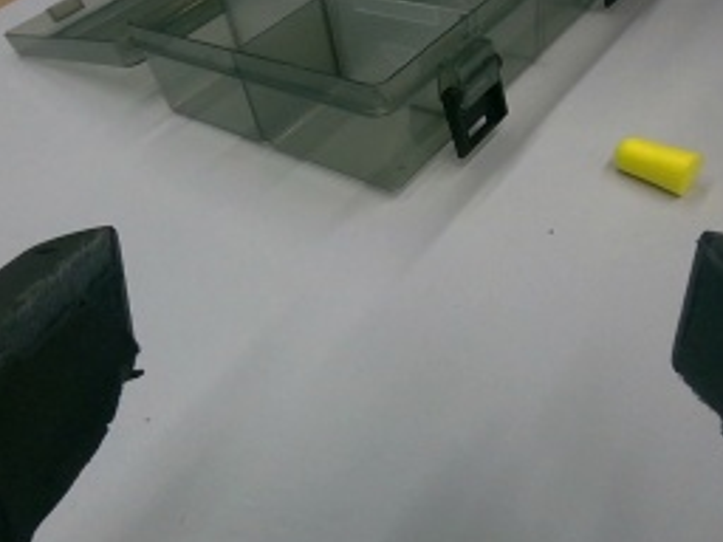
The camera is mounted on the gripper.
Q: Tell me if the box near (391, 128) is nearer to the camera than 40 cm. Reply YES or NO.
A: YES
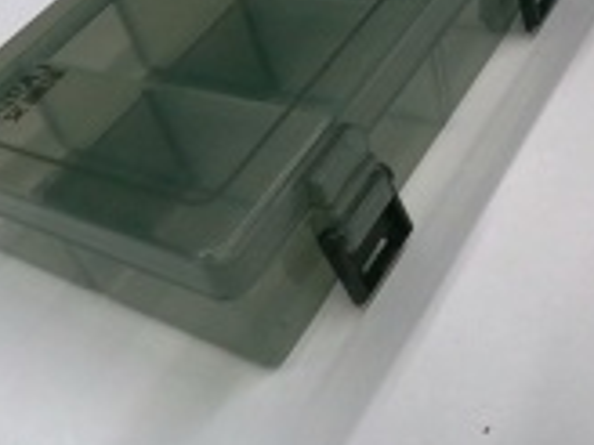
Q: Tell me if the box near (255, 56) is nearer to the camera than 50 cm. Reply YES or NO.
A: YES
